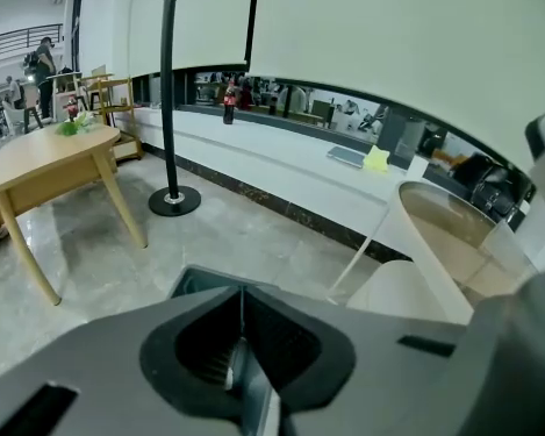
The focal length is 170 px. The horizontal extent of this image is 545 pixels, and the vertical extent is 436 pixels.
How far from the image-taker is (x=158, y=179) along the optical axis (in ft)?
3.350

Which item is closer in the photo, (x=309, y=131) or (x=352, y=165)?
(x=352, y=165)

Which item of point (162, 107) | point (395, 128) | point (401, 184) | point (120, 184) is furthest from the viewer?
point (120, 184)

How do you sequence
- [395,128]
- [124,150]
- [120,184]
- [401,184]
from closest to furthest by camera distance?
[401,184] → [395,128] → [120,184] → [124,150]

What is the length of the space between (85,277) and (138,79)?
7.569ft

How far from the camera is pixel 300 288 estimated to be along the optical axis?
0.643 m

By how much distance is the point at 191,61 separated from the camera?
888mm

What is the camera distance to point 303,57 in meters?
0.672

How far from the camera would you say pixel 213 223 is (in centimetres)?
81.0

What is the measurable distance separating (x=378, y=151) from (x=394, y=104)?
0.280m

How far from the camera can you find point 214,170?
1.056 metres

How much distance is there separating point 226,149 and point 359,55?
2.723 feet

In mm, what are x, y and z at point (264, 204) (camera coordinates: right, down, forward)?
(-45, -79, 998)

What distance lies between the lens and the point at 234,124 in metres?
0.959

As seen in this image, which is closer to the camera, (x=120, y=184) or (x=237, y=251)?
(x=237, y=251)

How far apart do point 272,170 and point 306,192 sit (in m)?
0.200

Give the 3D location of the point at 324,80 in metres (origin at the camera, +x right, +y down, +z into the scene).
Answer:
(0.274, -0.643, 0.698)

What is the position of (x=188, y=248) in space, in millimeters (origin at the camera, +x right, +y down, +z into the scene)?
(-337, 129, 662)

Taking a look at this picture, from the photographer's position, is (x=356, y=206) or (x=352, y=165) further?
(x=356, y=206)

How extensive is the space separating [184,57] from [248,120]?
729 millimetres

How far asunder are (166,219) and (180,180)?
0.413m

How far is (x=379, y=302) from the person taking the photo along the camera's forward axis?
42.6 centimetres

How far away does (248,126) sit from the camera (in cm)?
96.8
